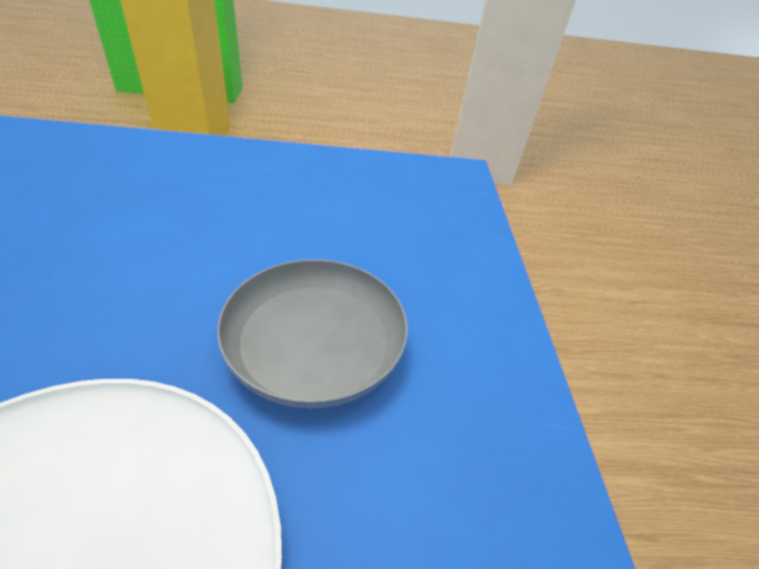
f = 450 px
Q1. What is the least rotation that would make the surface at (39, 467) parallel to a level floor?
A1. About 0 deg

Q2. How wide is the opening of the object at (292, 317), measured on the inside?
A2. About 5 inches

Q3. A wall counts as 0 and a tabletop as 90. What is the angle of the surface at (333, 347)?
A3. About 90 deg

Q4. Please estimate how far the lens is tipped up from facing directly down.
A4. About 47 deg

